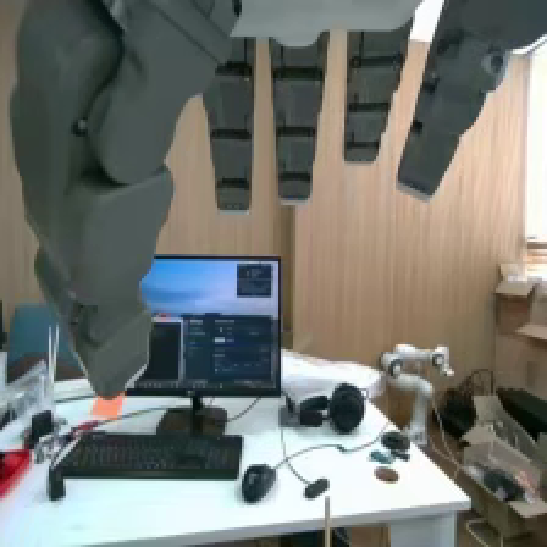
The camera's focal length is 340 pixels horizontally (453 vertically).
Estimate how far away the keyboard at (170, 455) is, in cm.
86.5
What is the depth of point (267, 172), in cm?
278.4
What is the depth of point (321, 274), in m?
2.618
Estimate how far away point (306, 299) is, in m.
2.600
